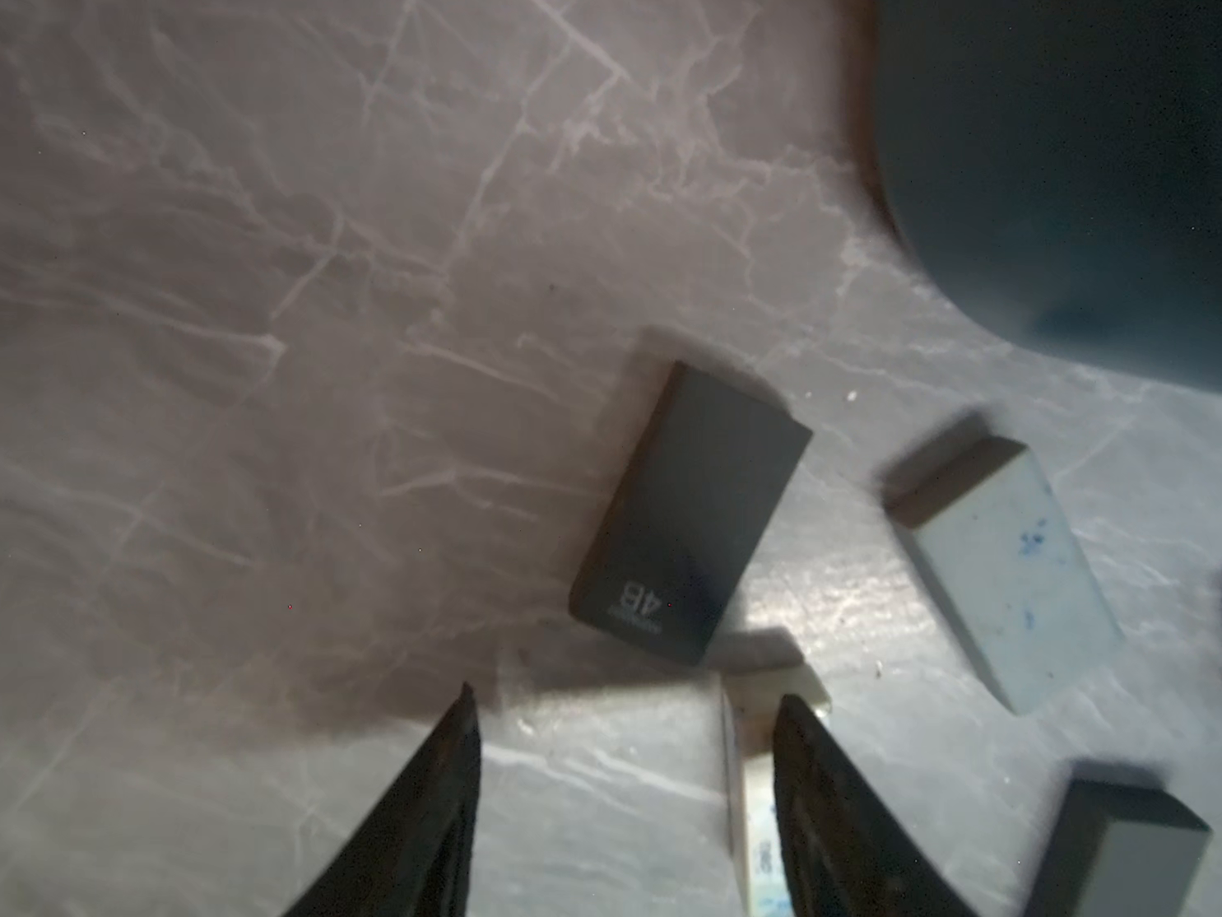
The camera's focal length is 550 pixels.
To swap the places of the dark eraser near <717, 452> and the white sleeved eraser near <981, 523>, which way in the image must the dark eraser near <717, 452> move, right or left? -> Right
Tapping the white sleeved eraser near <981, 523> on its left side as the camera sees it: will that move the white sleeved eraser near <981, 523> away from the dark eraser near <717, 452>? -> Yes
